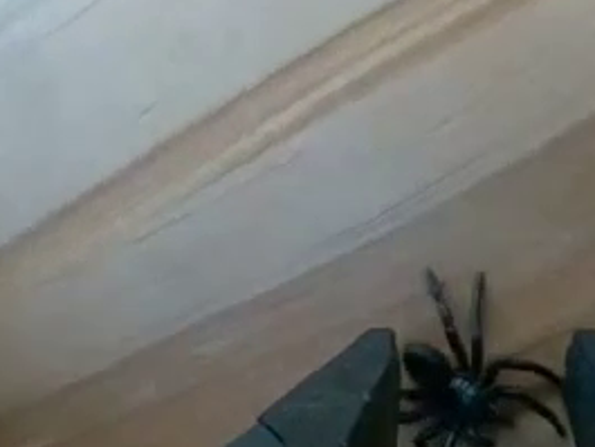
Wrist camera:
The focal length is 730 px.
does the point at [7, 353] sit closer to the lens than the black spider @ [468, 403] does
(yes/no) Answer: No
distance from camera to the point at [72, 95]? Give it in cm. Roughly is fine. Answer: 13cm
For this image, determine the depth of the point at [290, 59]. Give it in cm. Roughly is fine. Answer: 11cm
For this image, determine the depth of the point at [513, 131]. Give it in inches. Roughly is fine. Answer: 4in
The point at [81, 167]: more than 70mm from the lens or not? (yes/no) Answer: Yes
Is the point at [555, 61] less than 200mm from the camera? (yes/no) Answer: Yes
